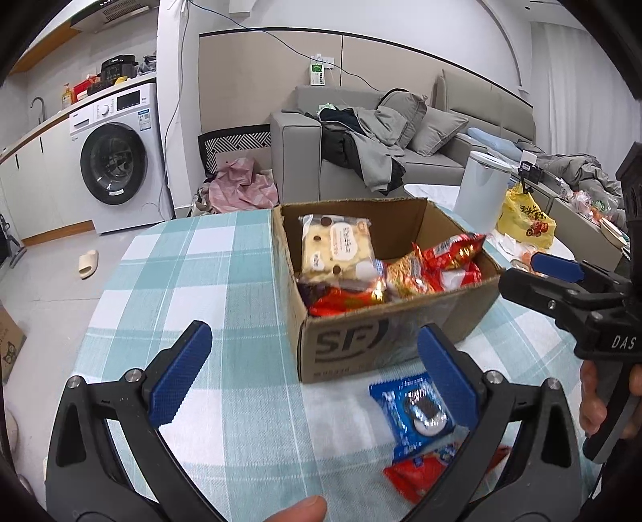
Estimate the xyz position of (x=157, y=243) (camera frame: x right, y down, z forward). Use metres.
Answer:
(-0.356, -0.017, 0.481)

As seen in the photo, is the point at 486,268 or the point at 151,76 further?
the point at 151,76

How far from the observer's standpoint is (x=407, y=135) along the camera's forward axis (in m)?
1.671

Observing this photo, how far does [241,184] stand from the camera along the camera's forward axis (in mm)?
1905

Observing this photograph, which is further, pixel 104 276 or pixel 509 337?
pixel 104 276

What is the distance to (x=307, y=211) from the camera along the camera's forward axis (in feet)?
1.114

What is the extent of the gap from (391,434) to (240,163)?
217.1cm

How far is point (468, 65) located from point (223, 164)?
2880 mm

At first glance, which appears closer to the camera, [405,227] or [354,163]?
[405,227]

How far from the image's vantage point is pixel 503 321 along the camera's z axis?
0.322 m

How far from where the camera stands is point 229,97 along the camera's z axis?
1696 millimetres

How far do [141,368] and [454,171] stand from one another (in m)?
2.045

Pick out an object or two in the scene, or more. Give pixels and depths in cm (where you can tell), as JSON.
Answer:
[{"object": "table", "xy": [181, 281], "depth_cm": 39.0}, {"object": "blue cookie packet", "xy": [413, 410], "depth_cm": 20.0}, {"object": "sofa", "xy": [338, 182], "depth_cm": 159.4}, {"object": "red packet", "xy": [421, 474]}, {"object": "cardboard box", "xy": [385, 333], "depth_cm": 21.6}, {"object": "pale cake pack", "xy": [335, 249], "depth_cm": 25.4}]

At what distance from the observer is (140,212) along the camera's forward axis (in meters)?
1.535

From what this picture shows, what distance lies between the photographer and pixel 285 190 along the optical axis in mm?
1557

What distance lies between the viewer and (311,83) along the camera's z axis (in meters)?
1.733

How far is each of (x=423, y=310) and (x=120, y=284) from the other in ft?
1.636

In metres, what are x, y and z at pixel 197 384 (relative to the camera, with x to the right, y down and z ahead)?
(-0.143, 0.163, 0.246)
